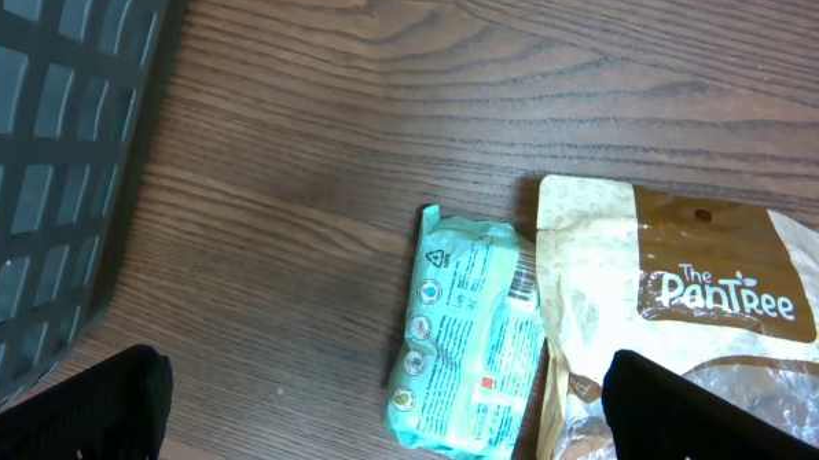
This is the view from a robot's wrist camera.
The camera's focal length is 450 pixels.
**Which side border of the image, left or right, has less space between it and the tan Pantree snack bag at <679, 275>?
A. right
B. left**
A.

**In the camera's view, shifting the gripper which way, right or left, would narrow the sideways gap to the teal packet at <463, 375>?
A. right
B. left**
A.

